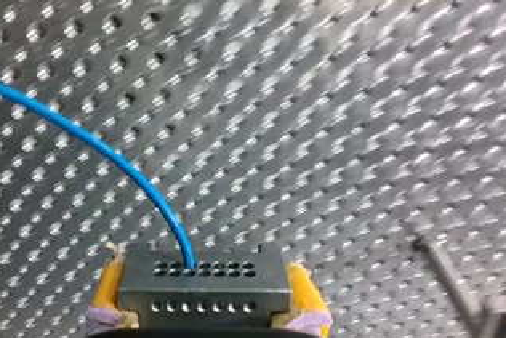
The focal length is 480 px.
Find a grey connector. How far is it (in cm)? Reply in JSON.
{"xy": [202, 290], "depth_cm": 11.4}
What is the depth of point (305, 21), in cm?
24.7
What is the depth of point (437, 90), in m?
0.266
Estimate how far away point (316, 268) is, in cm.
33.4
